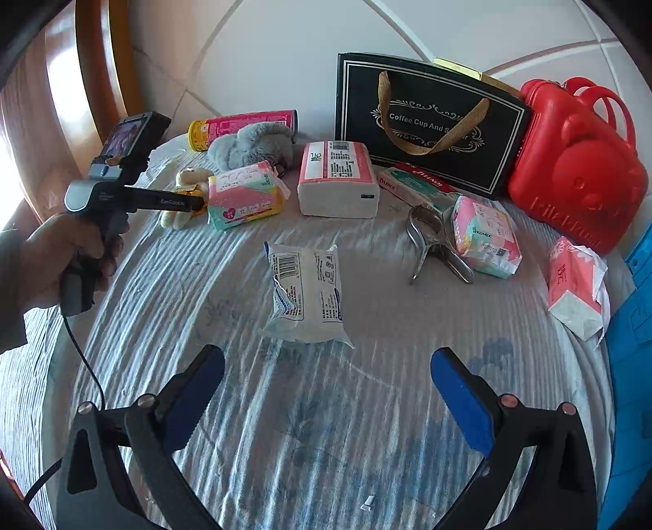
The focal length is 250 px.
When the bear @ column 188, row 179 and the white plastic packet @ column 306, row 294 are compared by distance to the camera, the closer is the white plastic packet.
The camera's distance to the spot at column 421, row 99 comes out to 25.9 cm.
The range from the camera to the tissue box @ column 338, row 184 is 25.3 cm.
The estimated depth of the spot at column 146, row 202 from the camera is 18.7 cm.
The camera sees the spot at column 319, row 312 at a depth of 19.1 cm.
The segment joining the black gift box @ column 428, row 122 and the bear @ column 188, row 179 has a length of 34.7 cm.
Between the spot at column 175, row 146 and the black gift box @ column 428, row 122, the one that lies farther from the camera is the spot at column 175, row 146.
